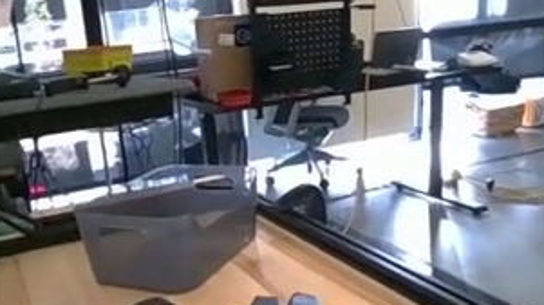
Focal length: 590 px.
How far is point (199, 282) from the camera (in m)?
0.581
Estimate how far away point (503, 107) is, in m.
4.563
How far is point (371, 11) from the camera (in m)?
2.715
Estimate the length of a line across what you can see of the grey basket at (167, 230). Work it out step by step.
Actual size: about 19.7 cm
Edges: (80, 230), (255, 230)
Size in the image = 255 - 80 = 175 px
